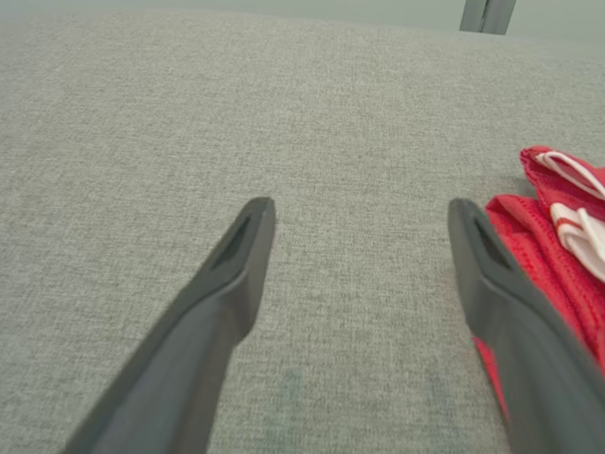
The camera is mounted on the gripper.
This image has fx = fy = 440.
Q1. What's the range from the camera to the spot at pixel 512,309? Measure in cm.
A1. It's 7.3 centimetres away.

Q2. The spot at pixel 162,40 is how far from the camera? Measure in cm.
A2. Roughly 32.3 centimetres from the viewpoint.

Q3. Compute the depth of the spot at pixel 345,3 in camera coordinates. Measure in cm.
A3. I'd estimate 62.5 centimetres.

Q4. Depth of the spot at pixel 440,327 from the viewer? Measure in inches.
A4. 6.4 inches.

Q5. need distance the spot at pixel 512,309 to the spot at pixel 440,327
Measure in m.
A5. approx 0.094 metres

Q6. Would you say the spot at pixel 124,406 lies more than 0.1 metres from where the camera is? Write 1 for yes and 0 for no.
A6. 0

